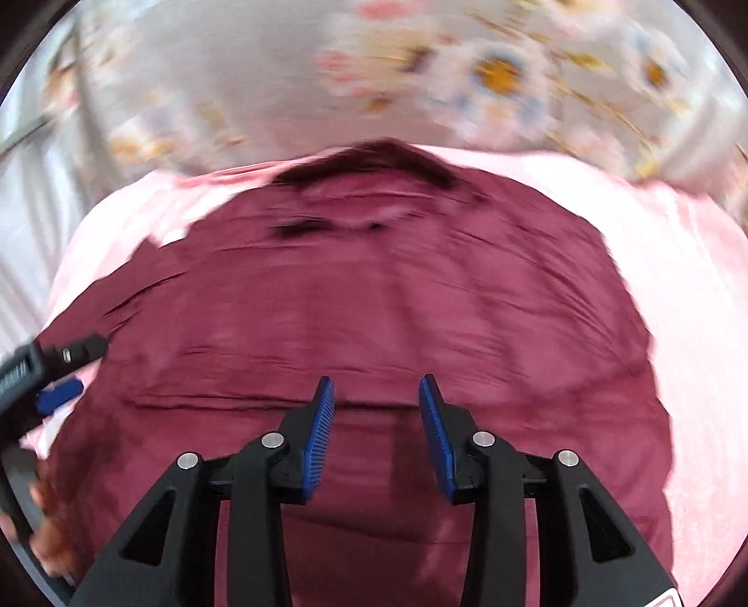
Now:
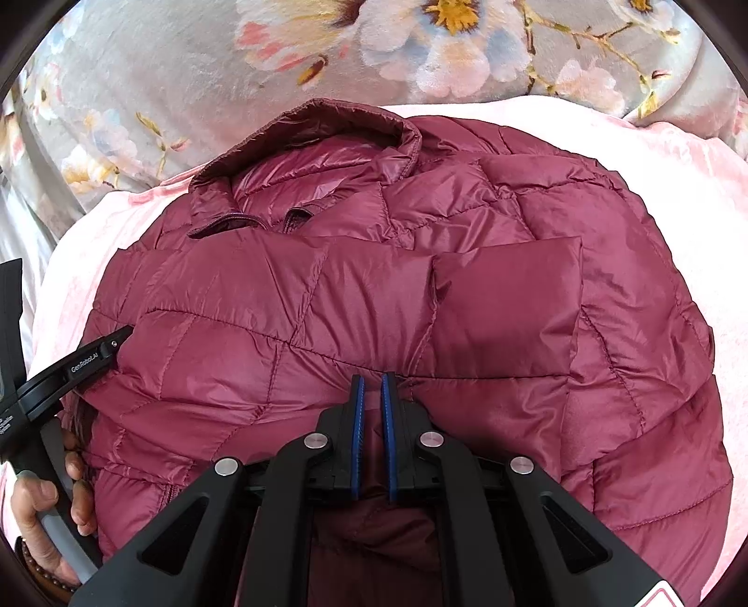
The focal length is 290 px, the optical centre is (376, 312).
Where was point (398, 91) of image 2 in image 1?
[442, 135]
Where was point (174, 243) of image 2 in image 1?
[243, 229]
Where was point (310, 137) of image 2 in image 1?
[373, 165]
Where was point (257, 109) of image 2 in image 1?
[320, 127]
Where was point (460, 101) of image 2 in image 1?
[490, 151]
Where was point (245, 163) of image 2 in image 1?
[313, 174]
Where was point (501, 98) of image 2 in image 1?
[522, 152]
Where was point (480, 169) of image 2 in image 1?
[508, 217]
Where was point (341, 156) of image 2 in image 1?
[402, 187]
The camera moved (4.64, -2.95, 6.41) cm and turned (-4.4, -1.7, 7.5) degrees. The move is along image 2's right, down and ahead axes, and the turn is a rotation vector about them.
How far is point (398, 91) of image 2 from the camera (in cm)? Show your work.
Same point in image 1: (442, 135)
Lens distortion: too large to triangulate
Depth by eye ≈ 29.9 cm
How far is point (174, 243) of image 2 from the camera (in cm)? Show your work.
Same point in image 1: (243, 229)
Lens distortion: too large to triangulate
Depth by eye ≈ 23.1 cm
